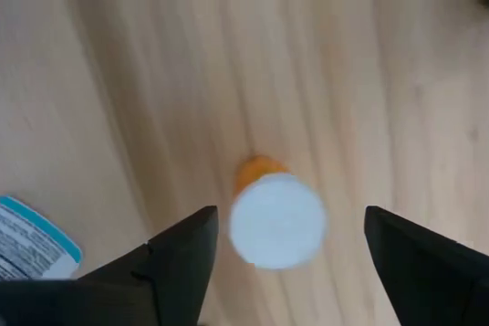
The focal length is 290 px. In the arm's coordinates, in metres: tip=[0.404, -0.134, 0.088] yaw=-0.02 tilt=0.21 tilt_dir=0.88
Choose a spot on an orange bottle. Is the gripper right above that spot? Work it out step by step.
Orange bottle: at (276, 219)
Where the gripper would land: (284, 196)
Error right in the picture ≈ -0.003 m
Error up in the picture ≈ -0.012 m
Picture right, in the arm's axes = (cos(yaw), sin(yaw)) = (cos(-0.02), sin(-0.02)) = (1.000, -0.020)
Picture up, in the arm's axes = (-sin(yaw), cos(yaw)) = (0.020, 1.000)
Move = error right × picture right + error up × picture up = -0.003 × (1.000, -0.020) + (-0.012) × (0.020, 1.000) = (-0.003, -0.012) m
New position = tip + move = (0.404, -0.134) + (-0.003, -0.012) = (0.401, -0.146) m
Distance to move = √((-0.003)² + (-0.012)²) = 0.012 m
Lined up (within 0.02 m)? 0.012 < 0.02, so yes
